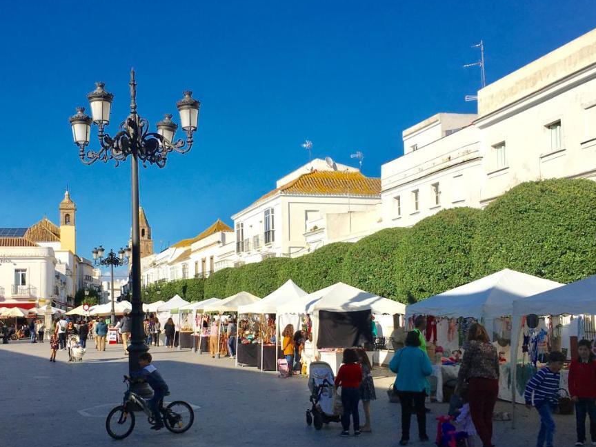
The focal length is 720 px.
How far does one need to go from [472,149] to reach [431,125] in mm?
10863

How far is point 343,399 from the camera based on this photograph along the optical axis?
10.5m

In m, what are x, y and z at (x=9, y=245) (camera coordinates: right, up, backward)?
(-25.91, -2.01, -63.35)

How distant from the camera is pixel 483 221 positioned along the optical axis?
19.8 meters

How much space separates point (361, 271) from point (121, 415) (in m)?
16.6

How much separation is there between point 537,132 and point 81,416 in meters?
16.7

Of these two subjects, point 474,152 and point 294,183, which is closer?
point 474,152

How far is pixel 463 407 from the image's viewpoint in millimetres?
9159

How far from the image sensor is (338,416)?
434 inches

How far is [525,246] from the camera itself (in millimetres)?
18069

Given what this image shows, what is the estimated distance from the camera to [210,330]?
31.2m

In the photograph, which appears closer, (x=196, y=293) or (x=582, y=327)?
(x=582, y=327)

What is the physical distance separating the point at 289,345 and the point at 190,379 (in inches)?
118

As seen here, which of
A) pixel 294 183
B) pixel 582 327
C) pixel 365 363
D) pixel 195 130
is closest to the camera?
pixel 365 363

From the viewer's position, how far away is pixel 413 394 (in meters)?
9.74

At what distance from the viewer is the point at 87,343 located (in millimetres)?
41539

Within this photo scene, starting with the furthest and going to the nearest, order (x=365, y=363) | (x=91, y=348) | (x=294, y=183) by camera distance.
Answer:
(x=294, y=183) > (x=91, y=348) > (x=365, y=363)

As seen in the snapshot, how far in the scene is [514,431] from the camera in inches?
424

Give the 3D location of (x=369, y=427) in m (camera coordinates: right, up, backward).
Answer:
(1.07, -3.05, -10.76)

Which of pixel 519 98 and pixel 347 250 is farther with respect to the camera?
pixel 347 250

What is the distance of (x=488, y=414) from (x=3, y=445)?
646cm

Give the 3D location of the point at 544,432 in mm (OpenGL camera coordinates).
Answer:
(2967, -2526, -8778)

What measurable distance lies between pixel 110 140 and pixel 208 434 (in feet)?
20.1
